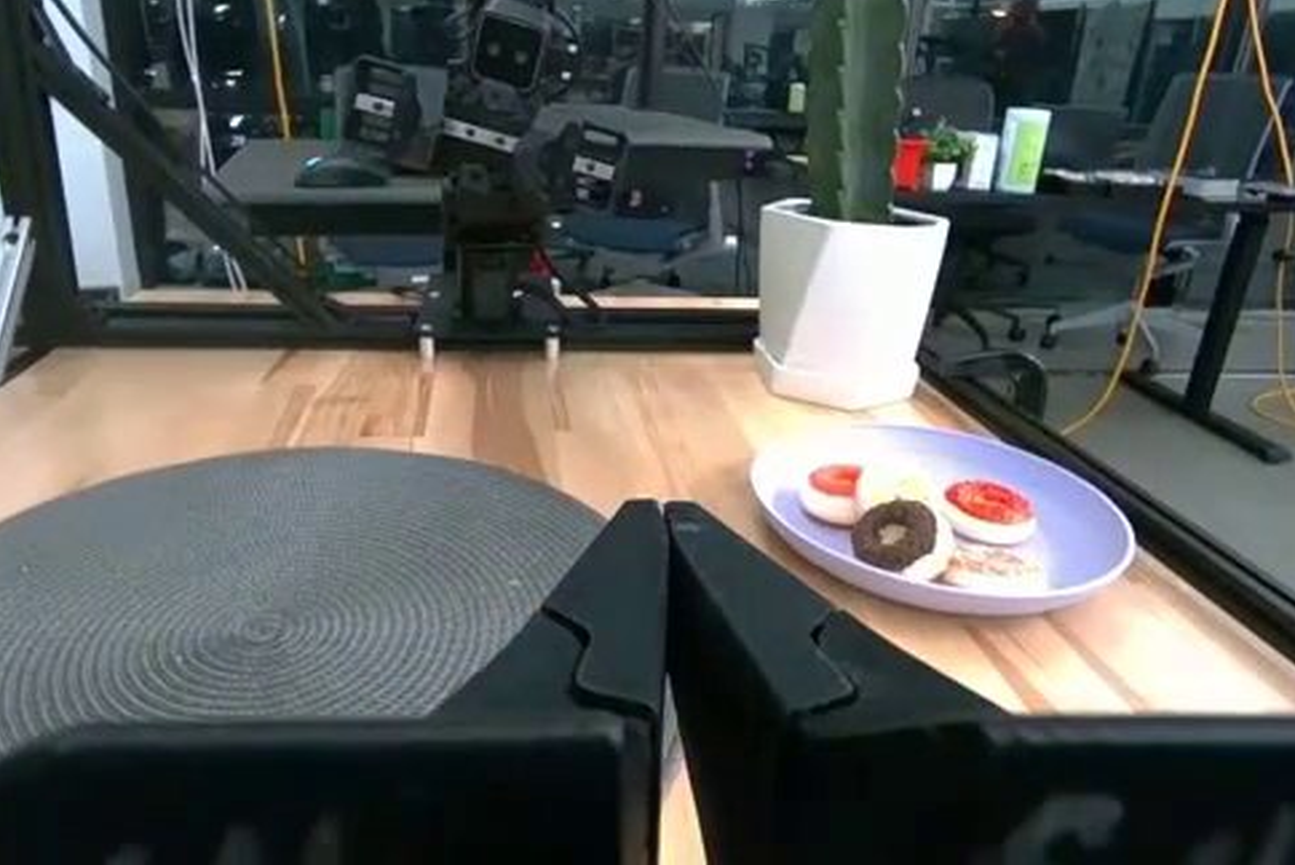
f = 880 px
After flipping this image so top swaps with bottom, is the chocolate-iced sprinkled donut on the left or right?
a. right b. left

a

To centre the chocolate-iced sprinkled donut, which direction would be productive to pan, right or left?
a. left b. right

b

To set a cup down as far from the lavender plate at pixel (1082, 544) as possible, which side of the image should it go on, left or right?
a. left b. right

a

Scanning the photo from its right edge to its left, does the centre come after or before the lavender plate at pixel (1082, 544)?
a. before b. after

b

